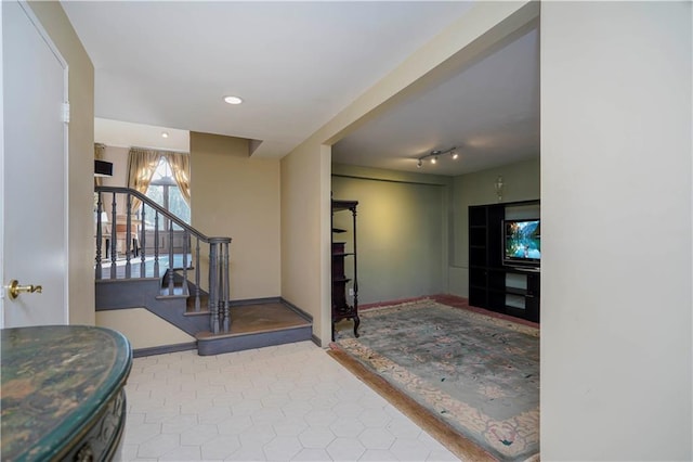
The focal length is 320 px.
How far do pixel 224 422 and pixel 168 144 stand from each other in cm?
653

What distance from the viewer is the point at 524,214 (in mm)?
5082

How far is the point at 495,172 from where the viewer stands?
18.0ft

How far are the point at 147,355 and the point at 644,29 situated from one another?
4236 millimetres

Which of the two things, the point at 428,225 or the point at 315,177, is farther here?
the point at 428,225

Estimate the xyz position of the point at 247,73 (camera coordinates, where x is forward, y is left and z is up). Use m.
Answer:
(2.29, 0.72, 1.14)

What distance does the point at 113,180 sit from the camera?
23.3ft

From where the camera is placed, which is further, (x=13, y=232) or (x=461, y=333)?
(x=461, y=333)

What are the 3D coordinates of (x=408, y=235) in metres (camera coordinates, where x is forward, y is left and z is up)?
(5.93, -1.16, -0.09)

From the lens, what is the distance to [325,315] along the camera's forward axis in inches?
139

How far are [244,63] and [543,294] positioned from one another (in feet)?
7.34

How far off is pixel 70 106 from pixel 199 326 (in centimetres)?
246

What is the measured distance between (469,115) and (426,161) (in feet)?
5.89

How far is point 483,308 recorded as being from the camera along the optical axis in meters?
5.36

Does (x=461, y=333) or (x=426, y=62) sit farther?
(x=461, y=333)

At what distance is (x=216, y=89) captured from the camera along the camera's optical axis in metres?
2.54

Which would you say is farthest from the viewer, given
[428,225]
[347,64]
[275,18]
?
[428,225]

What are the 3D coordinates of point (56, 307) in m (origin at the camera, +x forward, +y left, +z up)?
(1.57, 1.43, -0.38)

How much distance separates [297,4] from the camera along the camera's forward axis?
1609 mm

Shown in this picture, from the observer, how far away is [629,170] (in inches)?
42.6

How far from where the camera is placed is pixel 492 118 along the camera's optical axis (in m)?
3.18

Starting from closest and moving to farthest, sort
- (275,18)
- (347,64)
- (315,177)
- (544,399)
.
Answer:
(544,399) → (275,18) → (347,64) → (315,177)

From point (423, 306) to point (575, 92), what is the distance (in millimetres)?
4692
